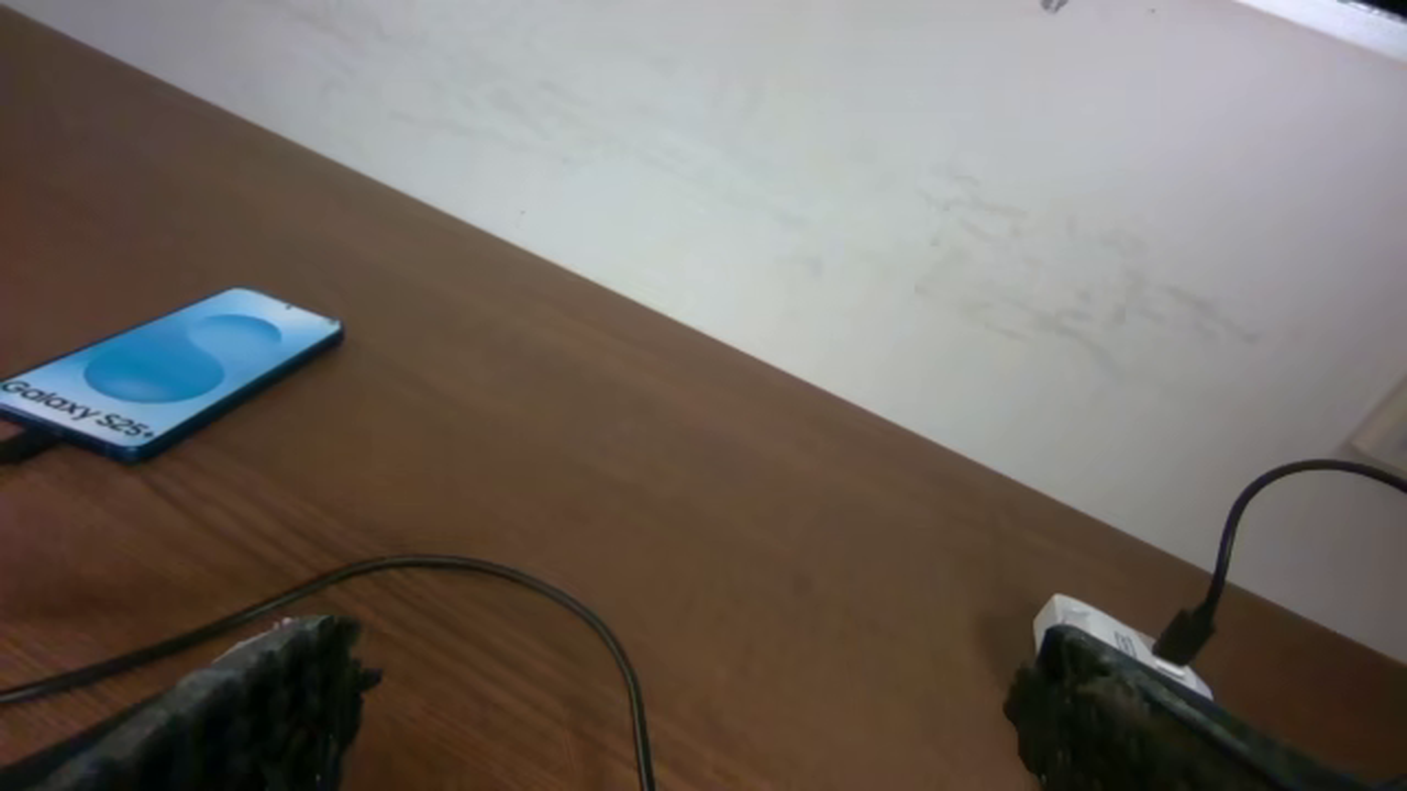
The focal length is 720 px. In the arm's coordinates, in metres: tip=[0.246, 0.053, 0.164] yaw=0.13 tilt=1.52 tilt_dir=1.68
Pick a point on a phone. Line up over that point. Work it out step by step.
Phone: pixel (139, 387)
Going straight down, the gripper lands: below the image
Error right in the image ≈ -0.233 m
Error up in the image ≈ 0.238 m
Image right, in the arm's axes = (cos(yaw), sin(yaw)) = (cos(0.13), sin(0.13)) = (0.992, 0.130)
Image up, in the arm's axes = (-sin(yaw), cos(yaw)) = (-0.130, 0.992)
Move = error right * image right + error up * image up = -0.233 * (0.992, 0.130) + 0.238 * (-0.130, 0.992) = (-0.262, 0.206) m
New position = tip + move = (0.246, 0.053) + (-0.262, 0.206) = (-0.016, 0.259) m
Distance to move = sqrt((-0.262)^2 + 0.206^2) = 0.333 m
Already lined up (within 0.02 m)? 0.333 >= 0.02, so no
